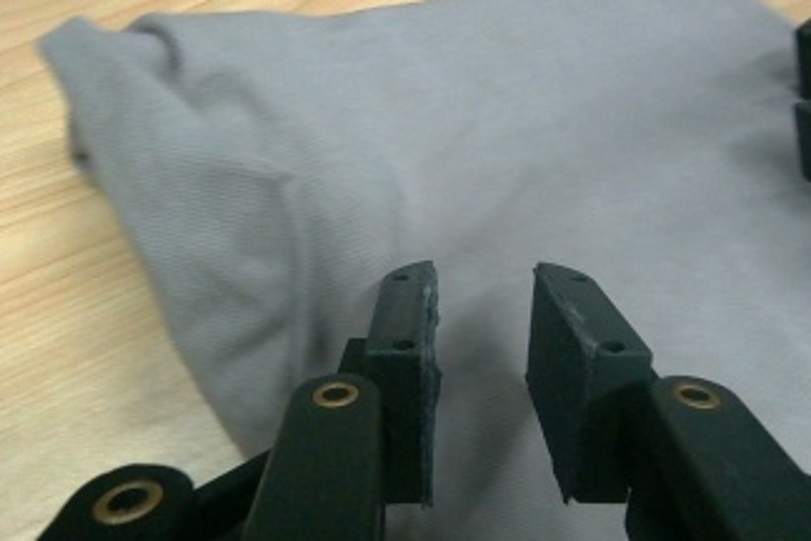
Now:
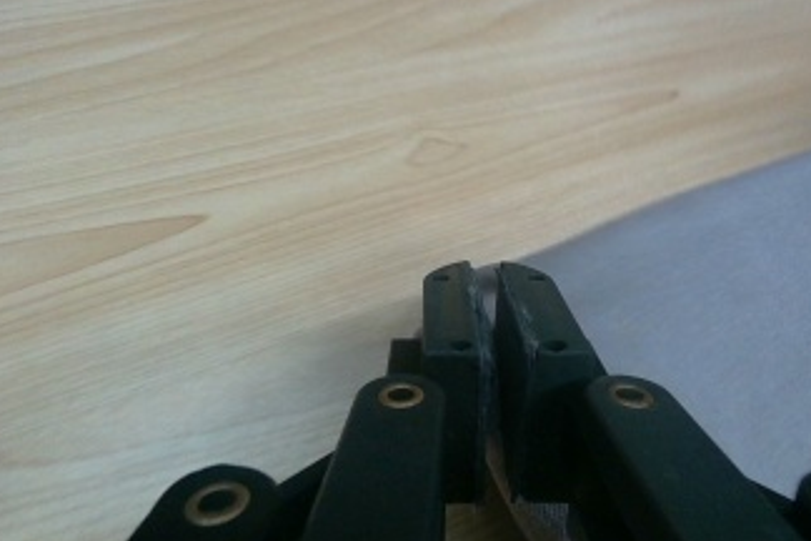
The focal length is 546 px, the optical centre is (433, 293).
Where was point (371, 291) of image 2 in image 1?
[113, 360]
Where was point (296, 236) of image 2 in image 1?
[18, 302]
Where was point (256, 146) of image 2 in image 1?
out of view
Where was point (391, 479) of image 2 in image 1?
on the gripper
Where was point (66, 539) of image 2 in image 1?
out of view
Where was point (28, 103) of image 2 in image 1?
out of view
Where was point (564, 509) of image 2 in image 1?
on the gripper
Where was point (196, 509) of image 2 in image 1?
on the gripper
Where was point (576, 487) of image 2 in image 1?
on the gripper
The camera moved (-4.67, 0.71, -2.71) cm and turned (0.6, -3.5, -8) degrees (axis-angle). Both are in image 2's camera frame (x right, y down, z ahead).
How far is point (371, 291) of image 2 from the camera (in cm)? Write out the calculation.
In image 1: (113, 360)
Lens distortion: small
With the camera's turn undone = (113, 360) rotated by (-0.6, 3.5, 8) degrees = (150, 322)
Shift in x = 150 - 371 = -221 px
Pixels from centre = 150 - 433 = -283 px
Depth = (focal length × move right - pixels from centre × move ahead) / shift = (546 × (-4.67) - (-283) × (-2.71)) / (-221) = (-2549.82 - 766.93) / (-221) = -3316.75 / (-221) = 15.0 cm
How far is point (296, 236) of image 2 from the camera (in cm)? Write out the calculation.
In image 1: (18, 302)
Lens distortion: small
With the camera's turn undone = (18, 302) rotated by (-0.6, 3.5, 8) degrees = (71, 254)
Shift in x = 71 - 296 = -225 px
Pixels from centre = 71 - 433 = -362 px
Depth = (focal length × move right - pixels from centre × move ahead) / shift = (546 × (-4.67) - (-362) × (-2.71)) / (-225) = (-2549.82 - 981.02) / (-225) = -3530.84 / (-225) = 15.7 cm
